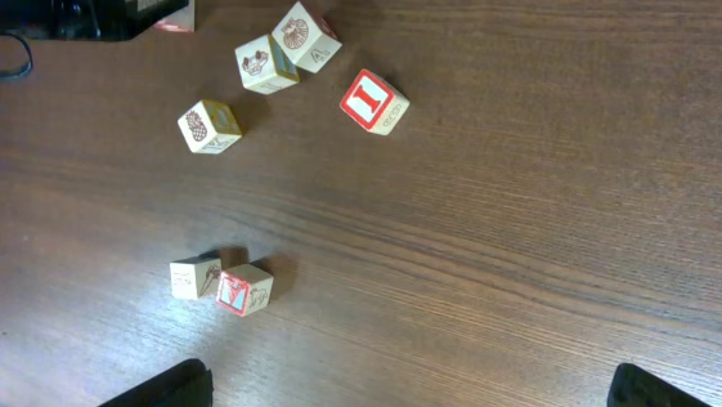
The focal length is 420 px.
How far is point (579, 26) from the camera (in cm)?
25.6
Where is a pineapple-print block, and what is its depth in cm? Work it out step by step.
Pixel: (210, 128)
Endpoints: (197, 103), (221, 151)
Apparent size = sqrt((221 - 197)^2 + (151 - 103)^2) = 54 px
Real size: about 4.1 cm
Depth = focal length * real size / apparent size = 420 * 4.1 / 54 = 31.9 cm
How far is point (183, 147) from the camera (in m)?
0.375
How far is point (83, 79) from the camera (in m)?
0.409
